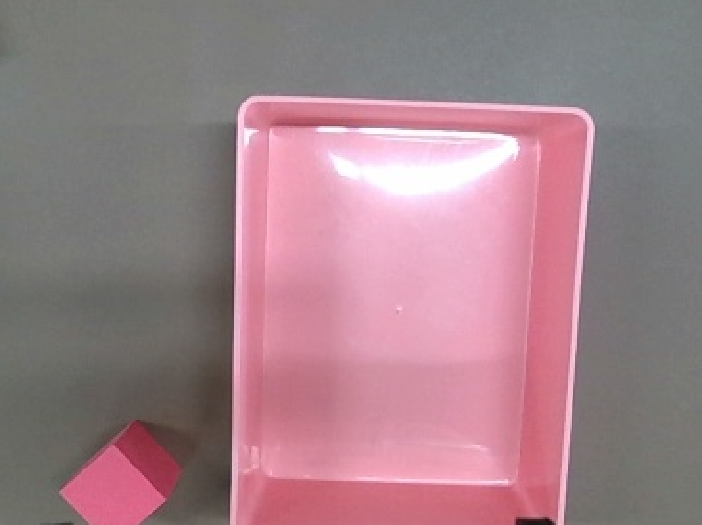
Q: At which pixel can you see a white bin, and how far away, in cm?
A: No white bin in view.
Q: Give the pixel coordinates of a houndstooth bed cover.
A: Not visible.
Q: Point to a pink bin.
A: (413, 110)
